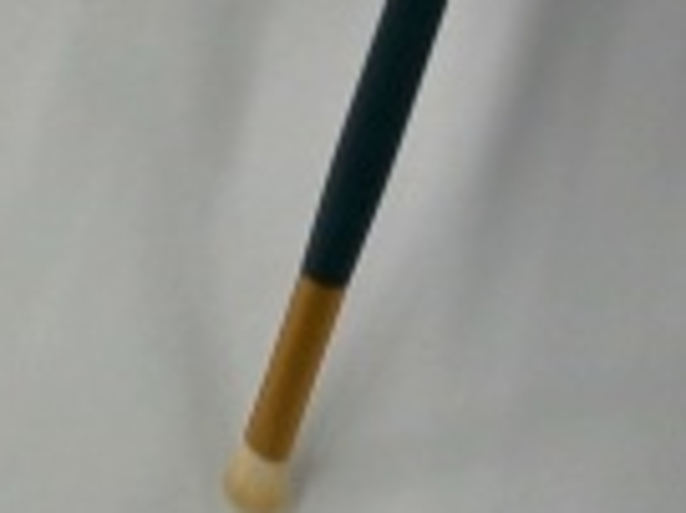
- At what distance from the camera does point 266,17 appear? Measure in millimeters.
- 218 millimeters
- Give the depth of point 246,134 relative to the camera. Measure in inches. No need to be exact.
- 8 inches
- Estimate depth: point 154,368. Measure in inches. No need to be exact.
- 8 inches
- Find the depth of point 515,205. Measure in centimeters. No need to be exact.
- 21 centimeters
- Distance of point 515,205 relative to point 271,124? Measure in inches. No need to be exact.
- 2 inches
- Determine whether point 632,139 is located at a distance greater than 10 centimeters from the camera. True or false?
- true
